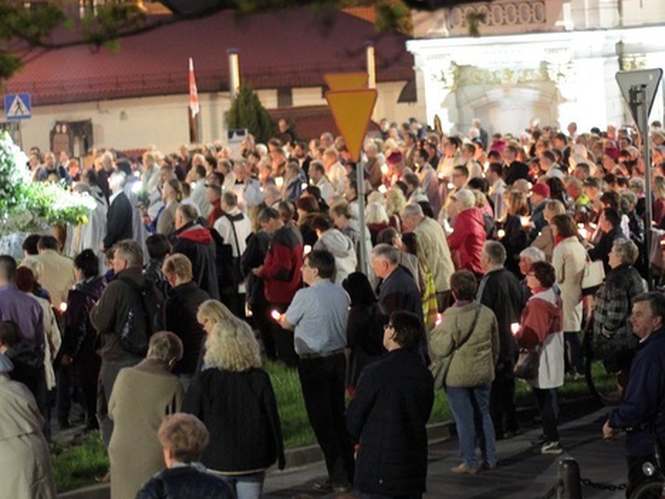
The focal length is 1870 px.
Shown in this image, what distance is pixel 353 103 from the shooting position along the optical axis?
53.8ft

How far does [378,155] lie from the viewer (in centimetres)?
2871

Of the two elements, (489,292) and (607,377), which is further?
(607,377)

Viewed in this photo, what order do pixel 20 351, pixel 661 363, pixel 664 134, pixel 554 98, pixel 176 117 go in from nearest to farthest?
pixel 661 363, pixel 20 351, pixel 664 134, pixel 554 98, pixel 176 117

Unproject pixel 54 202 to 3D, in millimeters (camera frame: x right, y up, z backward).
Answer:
(-3337, 563, -22564)

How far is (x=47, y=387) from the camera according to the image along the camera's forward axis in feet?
51.1

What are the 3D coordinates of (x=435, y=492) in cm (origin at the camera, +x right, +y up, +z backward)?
(80, -189, -1454)

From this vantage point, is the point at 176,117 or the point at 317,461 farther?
the point at 176,117

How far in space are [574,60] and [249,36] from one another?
59.2 ft

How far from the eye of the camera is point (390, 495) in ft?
35.6

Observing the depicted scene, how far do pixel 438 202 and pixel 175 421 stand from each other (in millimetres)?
16431

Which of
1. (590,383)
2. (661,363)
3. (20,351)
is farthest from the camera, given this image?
(590,383)

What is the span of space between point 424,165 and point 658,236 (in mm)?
7039

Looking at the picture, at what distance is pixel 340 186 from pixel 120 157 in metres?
15.6

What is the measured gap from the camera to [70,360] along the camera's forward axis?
16647mm

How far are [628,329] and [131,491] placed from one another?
235 inches

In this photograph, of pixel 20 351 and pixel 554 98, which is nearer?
pixel 20 351

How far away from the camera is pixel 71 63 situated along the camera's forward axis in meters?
56.4

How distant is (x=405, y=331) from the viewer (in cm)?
1125

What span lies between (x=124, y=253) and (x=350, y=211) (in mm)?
5349

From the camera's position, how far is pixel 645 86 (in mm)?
17365

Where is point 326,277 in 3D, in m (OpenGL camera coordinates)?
(-0.05, -0.22, -14.17)

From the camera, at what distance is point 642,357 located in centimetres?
1151
